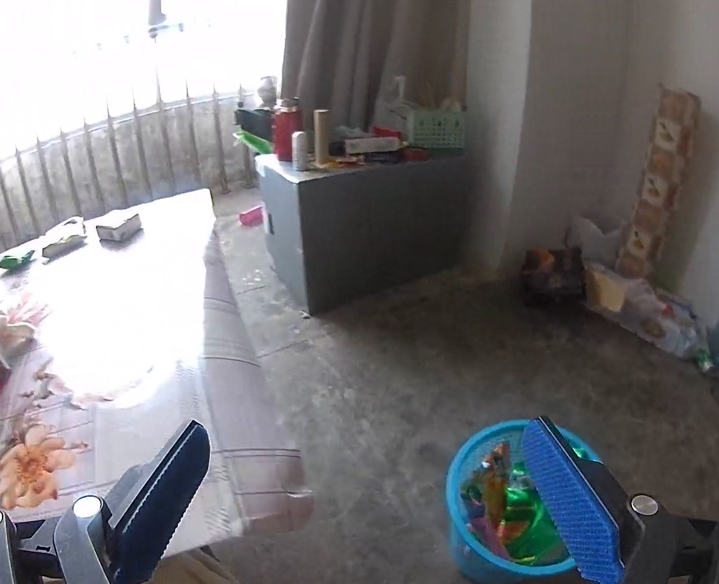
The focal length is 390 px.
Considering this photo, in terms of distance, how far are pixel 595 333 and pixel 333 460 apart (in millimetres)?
889

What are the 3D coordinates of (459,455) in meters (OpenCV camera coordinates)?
(0.146, 0.237, 0.524)

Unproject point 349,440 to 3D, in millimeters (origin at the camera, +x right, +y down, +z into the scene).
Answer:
(-23, 317, 796)

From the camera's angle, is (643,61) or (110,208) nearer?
(643,61)

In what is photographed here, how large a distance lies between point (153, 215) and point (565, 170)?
1290 mm

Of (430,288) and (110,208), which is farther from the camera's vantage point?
(110,208)

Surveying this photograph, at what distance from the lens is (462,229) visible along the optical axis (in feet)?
4.38

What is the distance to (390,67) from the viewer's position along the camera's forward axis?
1.18 m

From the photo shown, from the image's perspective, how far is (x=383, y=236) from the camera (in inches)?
45.76

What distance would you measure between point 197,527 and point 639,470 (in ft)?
3.05

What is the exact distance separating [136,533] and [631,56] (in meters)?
1.78

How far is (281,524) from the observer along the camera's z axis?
0.672 feet

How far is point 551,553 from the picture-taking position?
0.46 m

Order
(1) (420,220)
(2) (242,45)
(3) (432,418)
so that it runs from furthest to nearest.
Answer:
(2) (242,45) → (1) (420,220) → (3) (432,418)

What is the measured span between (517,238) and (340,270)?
637 millimetres

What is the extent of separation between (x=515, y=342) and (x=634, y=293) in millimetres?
477

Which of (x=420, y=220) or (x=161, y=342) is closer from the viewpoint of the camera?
(x=161, y=342)

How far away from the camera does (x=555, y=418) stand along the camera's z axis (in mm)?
821

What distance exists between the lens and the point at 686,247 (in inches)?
42.46

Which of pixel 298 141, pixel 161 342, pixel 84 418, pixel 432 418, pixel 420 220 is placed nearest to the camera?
pixel 84 418

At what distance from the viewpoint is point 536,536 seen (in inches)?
19.35

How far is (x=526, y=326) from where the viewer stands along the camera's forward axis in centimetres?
111.1

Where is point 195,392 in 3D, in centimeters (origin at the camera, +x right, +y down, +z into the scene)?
(-12.8, 7.6, 27.8)
